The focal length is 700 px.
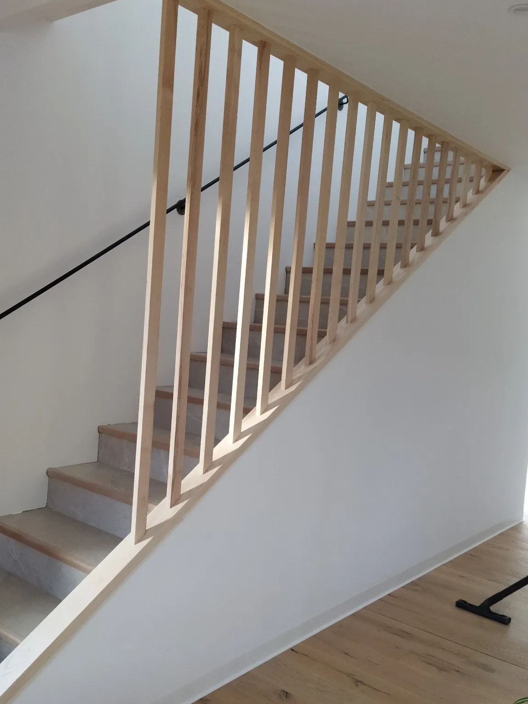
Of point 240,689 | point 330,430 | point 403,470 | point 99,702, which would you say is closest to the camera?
point 99,702

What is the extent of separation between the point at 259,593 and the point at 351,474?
28.6 inches

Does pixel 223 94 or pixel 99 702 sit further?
pixel 223 94

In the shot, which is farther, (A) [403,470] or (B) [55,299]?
(A) [403,470]

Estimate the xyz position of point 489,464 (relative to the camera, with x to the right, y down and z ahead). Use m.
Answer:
(1.41, 0.71, 4.43)

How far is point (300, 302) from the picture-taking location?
389 centimetres

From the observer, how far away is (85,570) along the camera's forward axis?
2.36 m

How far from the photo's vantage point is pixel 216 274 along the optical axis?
7.66ft

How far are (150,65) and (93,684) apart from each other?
8.39 ft

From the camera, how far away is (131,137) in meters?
3.16

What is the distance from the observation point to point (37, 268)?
2820 millimetres

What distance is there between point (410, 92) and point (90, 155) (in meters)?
1.35

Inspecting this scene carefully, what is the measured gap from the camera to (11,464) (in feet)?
9.23

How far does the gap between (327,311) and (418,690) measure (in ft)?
6.14

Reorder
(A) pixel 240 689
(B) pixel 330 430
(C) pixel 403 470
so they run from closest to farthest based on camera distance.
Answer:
(A) pixel 240 689
(B) pixel 330 430
(C) pixel 403 470

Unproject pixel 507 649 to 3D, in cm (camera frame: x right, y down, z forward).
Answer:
(105, 128, 299)

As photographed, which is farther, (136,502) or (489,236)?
(489,236)

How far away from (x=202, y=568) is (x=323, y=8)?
1855mm

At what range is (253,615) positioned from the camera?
267 centimetres

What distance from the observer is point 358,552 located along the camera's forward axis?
129 inches

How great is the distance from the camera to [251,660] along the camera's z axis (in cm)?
268

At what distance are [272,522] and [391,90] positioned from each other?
70.9 inches

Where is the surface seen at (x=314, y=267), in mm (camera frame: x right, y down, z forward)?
(198, -330, 2780)
